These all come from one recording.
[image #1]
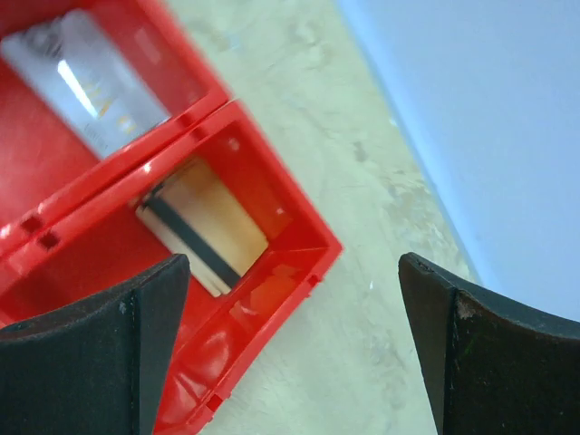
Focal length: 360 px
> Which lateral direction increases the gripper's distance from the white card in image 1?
Right.
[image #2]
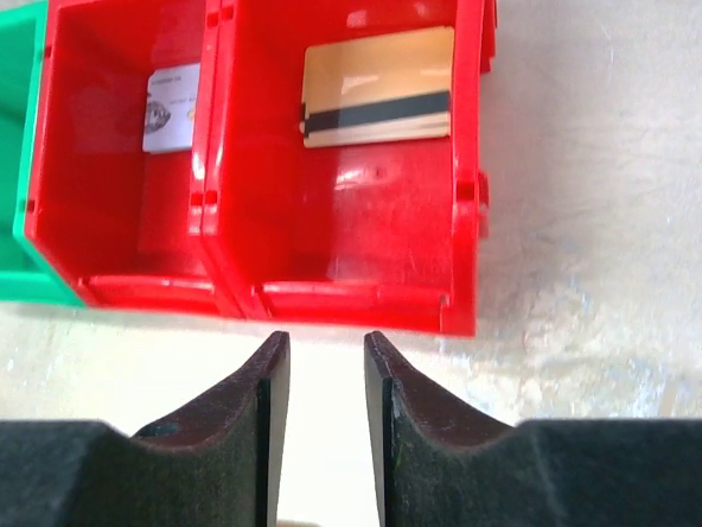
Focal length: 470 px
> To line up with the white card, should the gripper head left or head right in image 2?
Left.
